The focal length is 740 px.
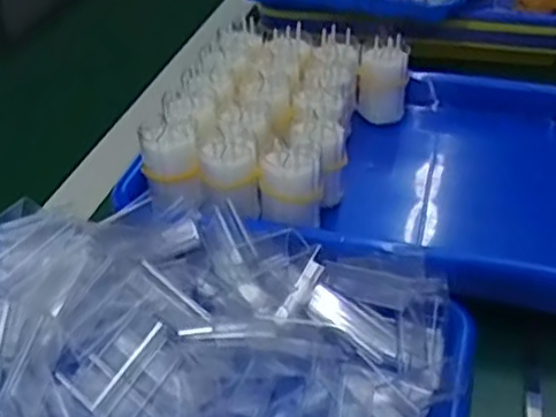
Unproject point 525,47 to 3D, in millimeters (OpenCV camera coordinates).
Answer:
(261, -170, 777)

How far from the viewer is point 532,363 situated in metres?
0.48

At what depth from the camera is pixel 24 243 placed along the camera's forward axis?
0.46 meters

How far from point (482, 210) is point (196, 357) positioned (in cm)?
27.8

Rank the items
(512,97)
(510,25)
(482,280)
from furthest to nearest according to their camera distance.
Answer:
1. (510,25)
2. (512,97)
3. (482,280)

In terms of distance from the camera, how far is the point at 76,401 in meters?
0.40

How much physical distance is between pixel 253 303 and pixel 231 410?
0.216 feet

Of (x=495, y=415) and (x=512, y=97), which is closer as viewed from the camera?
(x=495, y=415)

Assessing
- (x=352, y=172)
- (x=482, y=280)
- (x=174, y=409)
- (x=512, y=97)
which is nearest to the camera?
(x=174, y=409)

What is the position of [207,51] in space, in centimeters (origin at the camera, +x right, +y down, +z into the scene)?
(-5.9, -13.1, 62.2)

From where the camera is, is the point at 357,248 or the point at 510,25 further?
the point at 510,25

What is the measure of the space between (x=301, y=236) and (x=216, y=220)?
56 millimetres

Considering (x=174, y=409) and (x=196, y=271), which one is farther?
(x=196, y=271)

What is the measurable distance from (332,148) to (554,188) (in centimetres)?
20.7

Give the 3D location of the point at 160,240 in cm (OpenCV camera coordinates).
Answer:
(-7.2, 1.9, 46.2)

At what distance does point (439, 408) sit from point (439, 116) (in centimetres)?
32.4

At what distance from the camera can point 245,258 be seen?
44.7cm

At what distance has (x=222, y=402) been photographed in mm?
403

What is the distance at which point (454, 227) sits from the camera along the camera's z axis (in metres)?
0.55

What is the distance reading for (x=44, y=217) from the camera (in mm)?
471

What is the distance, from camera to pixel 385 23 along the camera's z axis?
775 mm

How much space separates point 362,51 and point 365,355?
307 mm

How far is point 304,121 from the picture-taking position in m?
0.52
